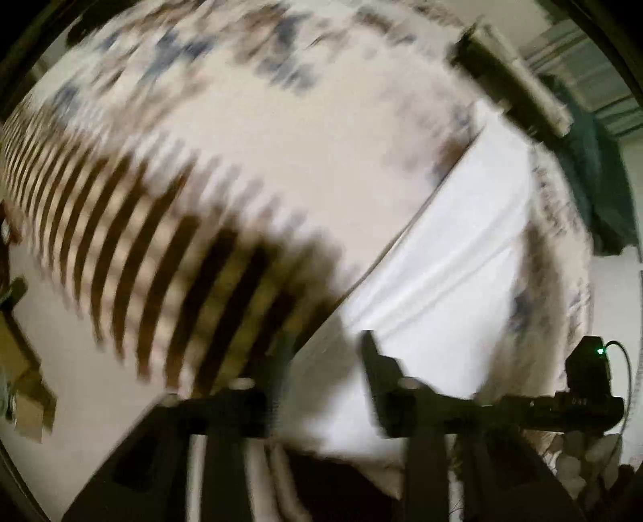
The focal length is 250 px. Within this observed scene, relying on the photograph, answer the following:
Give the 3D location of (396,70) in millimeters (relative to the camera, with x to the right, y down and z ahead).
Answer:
(107, -302, 263)

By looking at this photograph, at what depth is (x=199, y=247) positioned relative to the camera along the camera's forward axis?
0.159 m

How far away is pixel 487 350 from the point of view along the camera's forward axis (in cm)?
23.6

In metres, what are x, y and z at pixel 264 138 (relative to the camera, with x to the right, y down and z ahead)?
(-0.050, -0.112, 0.180)

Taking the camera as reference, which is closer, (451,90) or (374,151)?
(374,151)

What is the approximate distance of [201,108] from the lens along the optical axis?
163 millimetres

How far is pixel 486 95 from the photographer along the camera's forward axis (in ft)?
1.190

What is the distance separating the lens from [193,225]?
15.8 centimetres

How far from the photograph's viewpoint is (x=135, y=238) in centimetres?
14.2

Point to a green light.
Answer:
(601,351)

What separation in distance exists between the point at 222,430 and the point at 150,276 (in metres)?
0.140

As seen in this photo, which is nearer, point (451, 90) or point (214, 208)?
point (214, 208)

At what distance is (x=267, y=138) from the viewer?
0.593 feet

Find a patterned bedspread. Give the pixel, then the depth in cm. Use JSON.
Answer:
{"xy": [249, 145], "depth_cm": 17.5}

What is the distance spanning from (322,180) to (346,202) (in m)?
0.027

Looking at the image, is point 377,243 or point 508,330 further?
point 508,330

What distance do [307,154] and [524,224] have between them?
36.9 cm

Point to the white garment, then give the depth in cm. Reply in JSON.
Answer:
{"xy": [454, 257], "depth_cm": 22.5}

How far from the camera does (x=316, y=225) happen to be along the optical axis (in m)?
0.187

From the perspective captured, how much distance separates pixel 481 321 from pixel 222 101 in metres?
0.349
